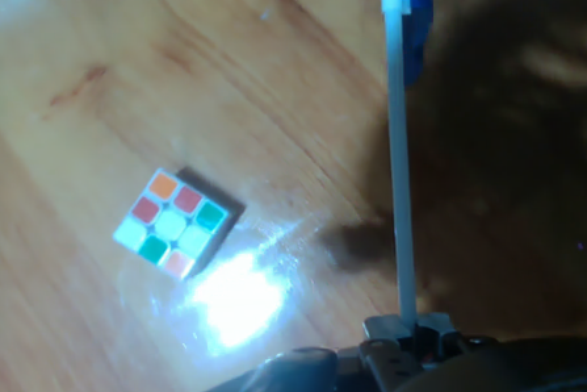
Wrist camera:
Side to side, the width of the small multicoloured cube is about 0.058 m.
Relative to the camera, the small multicoloured cube sits at a depth of 0.385 m.
